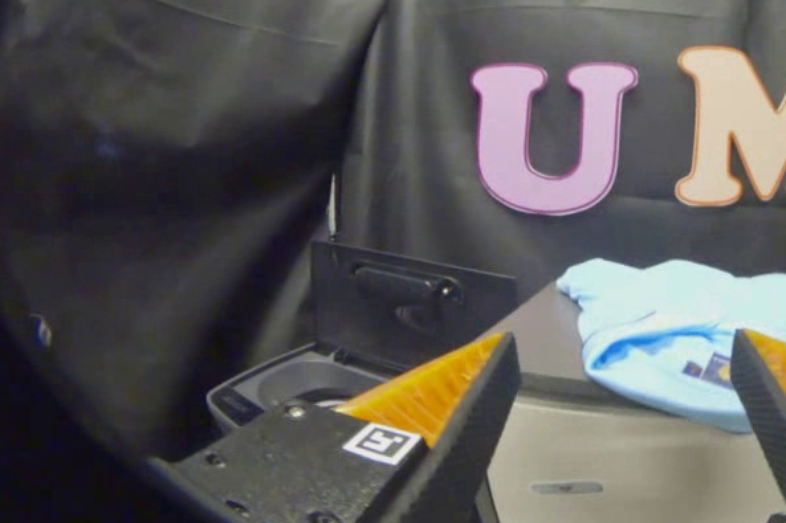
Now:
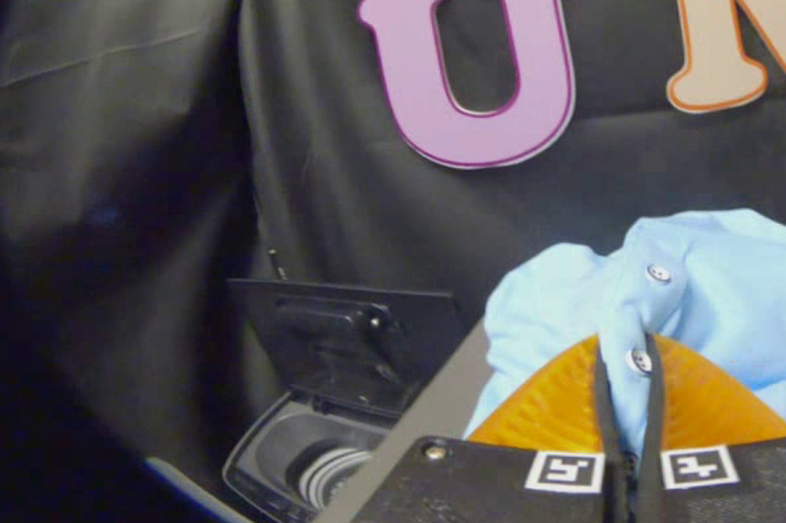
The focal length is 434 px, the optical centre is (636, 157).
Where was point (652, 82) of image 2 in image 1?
[667, 180]
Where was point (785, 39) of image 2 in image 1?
[759, 167]
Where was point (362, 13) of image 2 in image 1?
[474, 80]
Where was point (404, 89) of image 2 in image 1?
[493, 145]
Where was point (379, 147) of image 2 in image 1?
[456, 180]
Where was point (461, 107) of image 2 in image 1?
[532, 169]
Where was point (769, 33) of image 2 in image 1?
[749, 162]
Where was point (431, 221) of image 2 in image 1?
[480, 243]
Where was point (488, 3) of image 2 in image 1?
[571, 102]
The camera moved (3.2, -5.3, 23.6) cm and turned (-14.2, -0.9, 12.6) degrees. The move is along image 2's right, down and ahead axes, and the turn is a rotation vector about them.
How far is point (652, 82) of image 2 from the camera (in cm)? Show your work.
Match in image 1: (667, 180)
Lens distortion: too large to triangulate
Depth ≈ 47.4 cm
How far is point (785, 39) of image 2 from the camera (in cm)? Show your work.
Match in image 1: (759, 167)
Lens distortion: too large to triangulate
Depth ≈ 45.0 cm
